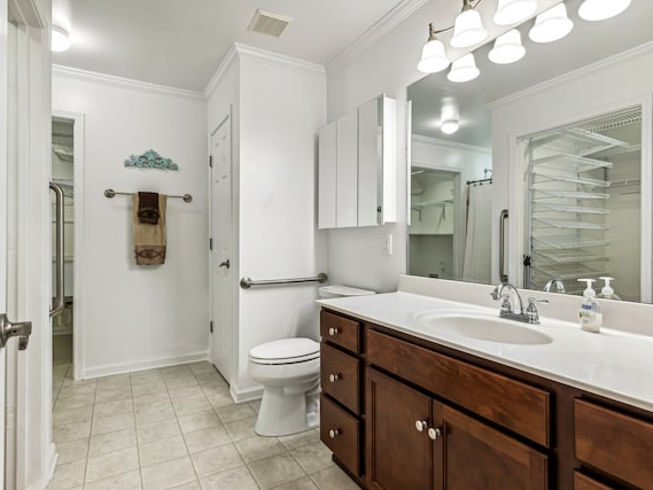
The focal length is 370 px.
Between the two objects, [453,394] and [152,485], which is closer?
[453,394]

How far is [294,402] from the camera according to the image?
211 centimetres

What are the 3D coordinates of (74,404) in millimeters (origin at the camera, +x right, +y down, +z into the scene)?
(-1670, 1056, 2436)

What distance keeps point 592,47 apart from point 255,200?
189 cm

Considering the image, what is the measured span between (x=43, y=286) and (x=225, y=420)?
48.8 inches

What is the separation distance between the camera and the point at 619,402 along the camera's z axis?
2.40ft

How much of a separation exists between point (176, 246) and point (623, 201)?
303 cm

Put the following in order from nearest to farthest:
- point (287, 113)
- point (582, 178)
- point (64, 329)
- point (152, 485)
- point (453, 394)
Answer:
point (453, 394) < point (582, 178) < point (152, 485) < point (287, 113) < point (64, 329)

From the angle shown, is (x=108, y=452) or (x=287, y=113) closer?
(x=108, y=452)

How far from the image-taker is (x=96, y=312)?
2928 millimetres

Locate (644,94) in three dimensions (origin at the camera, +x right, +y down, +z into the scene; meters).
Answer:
(0.99, -0.47, 1.15)

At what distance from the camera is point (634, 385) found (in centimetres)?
75

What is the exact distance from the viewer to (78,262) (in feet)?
9.34

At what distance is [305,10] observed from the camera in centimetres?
205

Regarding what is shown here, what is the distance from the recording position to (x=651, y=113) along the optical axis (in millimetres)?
1132

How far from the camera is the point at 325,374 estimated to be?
1746mm

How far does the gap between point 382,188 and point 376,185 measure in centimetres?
4

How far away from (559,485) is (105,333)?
3133 mm

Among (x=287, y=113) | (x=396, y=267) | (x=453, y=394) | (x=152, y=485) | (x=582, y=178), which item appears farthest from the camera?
(x=287, y=113)

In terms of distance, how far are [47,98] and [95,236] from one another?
1.47 metres

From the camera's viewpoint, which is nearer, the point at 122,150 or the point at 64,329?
the point at 122,150

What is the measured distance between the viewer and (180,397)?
8.34 ft

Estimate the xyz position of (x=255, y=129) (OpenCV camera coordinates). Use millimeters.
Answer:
(-479, -780, 2482)
